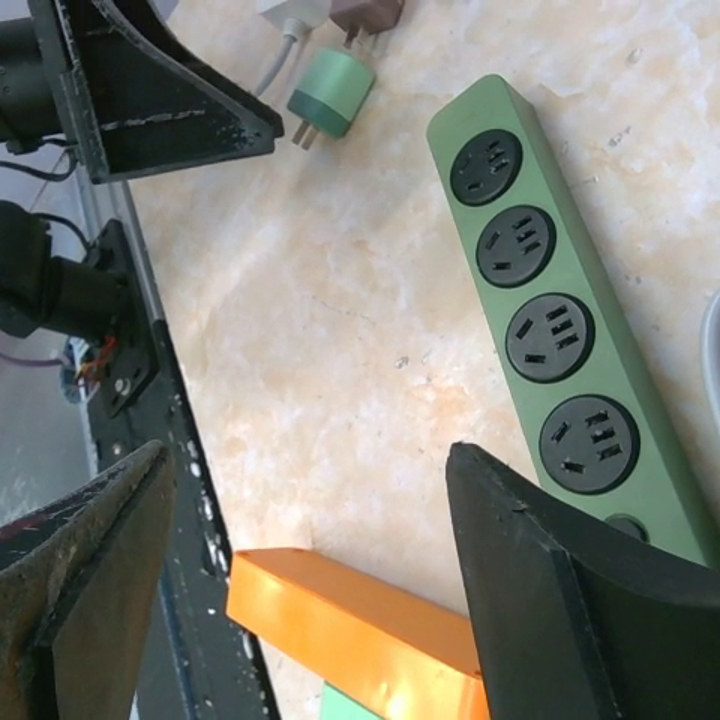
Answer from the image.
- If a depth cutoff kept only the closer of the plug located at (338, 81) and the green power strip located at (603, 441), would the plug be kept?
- no
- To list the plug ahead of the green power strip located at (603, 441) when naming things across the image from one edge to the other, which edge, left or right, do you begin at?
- left
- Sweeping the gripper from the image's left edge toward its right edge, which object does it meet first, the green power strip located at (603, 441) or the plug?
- the plug
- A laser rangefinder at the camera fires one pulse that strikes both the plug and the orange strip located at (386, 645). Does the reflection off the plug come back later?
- yes
